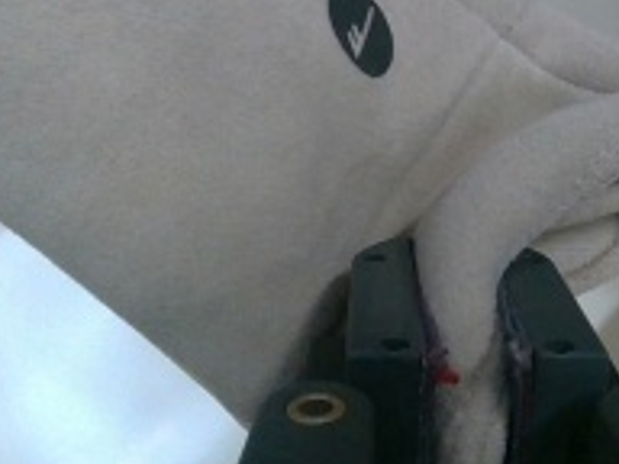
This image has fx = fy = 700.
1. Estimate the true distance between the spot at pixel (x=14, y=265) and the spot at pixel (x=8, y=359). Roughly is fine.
Just about 4 centimeters.
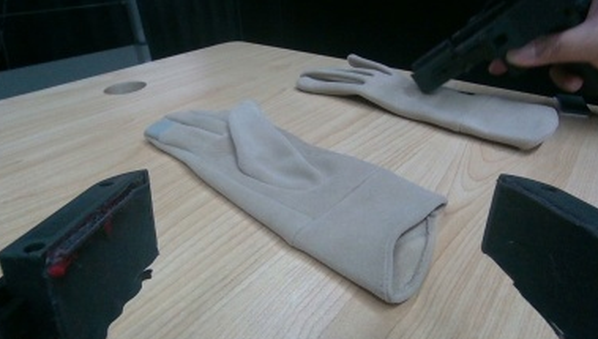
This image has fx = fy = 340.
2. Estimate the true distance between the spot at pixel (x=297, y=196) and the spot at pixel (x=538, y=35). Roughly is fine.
Just about 21 centimeters.
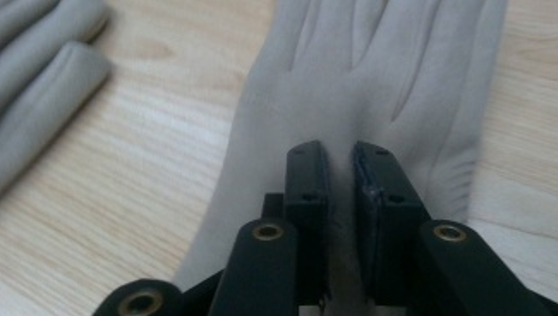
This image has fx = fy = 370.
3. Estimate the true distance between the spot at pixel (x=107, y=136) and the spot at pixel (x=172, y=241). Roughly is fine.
Just about 5 centimeters.
